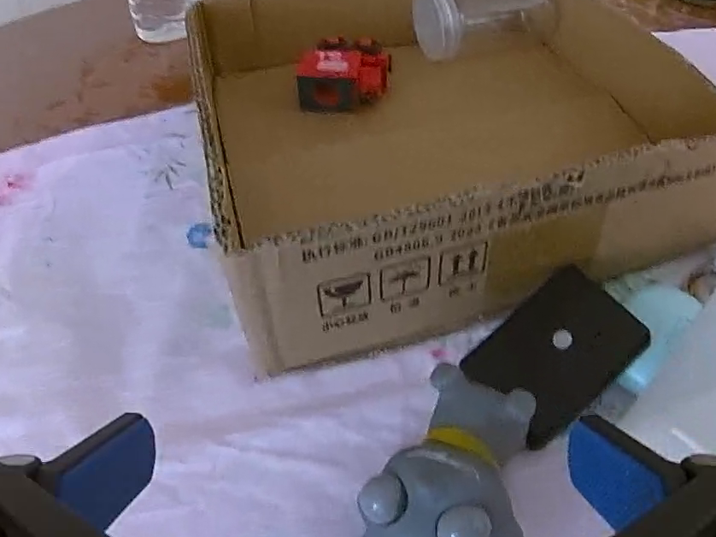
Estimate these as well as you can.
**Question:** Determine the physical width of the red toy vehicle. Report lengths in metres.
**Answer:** approximately 0.056 meters

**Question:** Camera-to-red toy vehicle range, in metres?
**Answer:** approximately 0.355 meters

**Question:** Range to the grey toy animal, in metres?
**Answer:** approximately 0.186 meters

